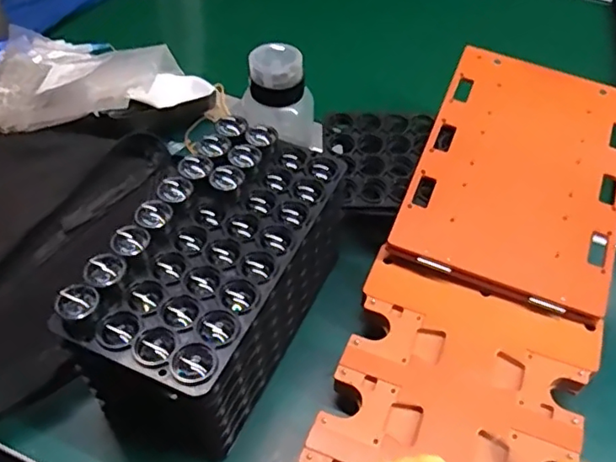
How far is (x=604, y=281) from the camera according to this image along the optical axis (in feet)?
1.31

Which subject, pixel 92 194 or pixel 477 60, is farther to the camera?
pixel 477 60

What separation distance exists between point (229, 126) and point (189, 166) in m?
0.05

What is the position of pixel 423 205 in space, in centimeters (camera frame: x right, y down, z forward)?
(8.9, -1.9, 43.5)

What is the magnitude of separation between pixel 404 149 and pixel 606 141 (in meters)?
0.17

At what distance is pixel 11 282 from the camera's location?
0.43 m

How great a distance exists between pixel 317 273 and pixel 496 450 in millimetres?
177

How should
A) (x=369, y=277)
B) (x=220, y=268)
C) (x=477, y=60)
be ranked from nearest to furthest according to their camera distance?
(x=220, y=268) → (x=369, y=277) → (x=477, y=60)

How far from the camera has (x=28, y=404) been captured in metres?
0.37

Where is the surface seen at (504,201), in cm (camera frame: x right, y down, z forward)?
(15.4, -2.3, 44.0)

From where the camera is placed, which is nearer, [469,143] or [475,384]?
[475,384]

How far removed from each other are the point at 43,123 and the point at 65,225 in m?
0.16

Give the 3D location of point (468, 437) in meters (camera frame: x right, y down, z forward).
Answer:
(0.100, 0.129, 0.345)

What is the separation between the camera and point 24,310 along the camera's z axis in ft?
1.39

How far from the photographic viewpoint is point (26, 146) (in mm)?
496

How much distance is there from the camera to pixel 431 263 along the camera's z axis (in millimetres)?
414

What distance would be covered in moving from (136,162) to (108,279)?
0.19 m

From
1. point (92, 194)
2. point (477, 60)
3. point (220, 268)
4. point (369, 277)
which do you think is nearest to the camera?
point (220, 268)

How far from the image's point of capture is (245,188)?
0.38 metres

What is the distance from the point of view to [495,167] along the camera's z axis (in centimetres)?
45.6

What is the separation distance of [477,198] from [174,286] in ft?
0.80

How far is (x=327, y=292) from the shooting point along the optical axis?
0.45 metres

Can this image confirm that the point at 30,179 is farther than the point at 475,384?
Yes
